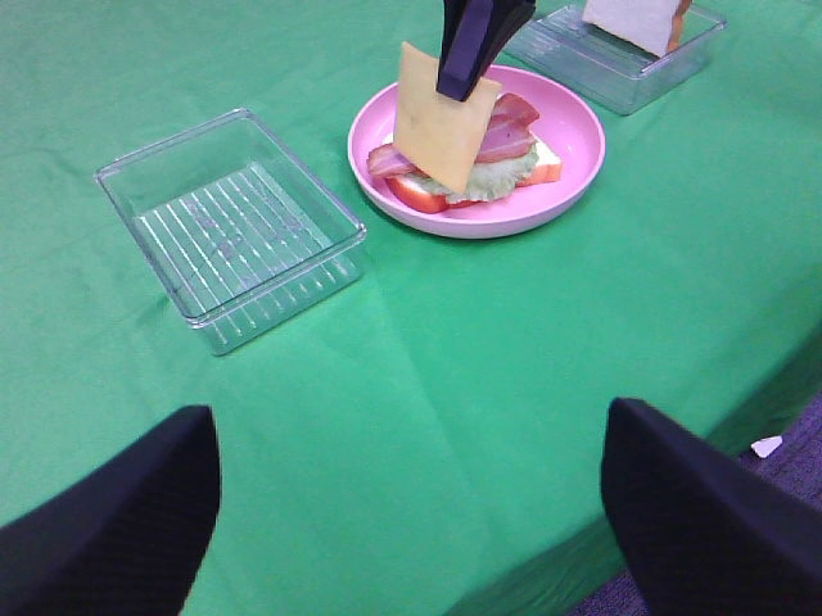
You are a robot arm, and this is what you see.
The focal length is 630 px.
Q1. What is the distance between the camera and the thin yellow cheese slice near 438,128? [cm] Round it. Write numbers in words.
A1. forty-six centimetres

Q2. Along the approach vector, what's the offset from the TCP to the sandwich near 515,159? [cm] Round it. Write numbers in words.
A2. forty-one centimetres

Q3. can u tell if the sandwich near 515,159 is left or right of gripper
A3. right

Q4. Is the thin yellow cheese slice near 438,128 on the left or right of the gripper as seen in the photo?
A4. right

